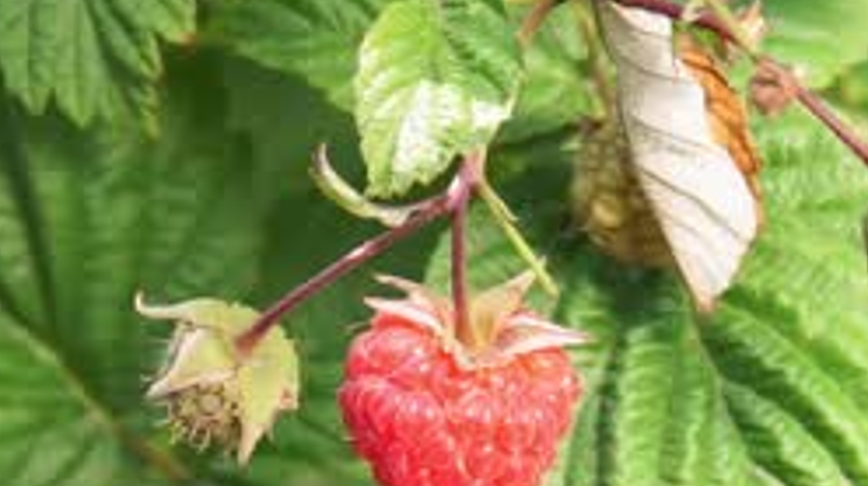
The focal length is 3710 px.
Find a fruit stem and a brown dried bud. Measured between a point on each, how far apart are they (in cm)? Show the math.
Fruit stem: pixel (764, 68), depth ≈ 30.4 cm
Brown dried bud: pixel (222, 375), depth ≈ 29.4 cm
Offset in the image plane ≈ 5.0 cm
Depth offset = 30.4 − 29.4 = 1.0 cm
Straight-line distance = √(offset in the image plane² + depth offset²) = √(5.0² + 1.0²) = 5.1 cm
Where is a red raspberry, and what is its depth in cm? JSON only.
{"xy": [460, 403], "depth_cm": 28.7}
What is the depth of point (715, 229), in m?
0.29
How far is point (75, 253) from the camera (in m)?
0.34
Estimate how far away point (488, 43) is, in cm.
28.5
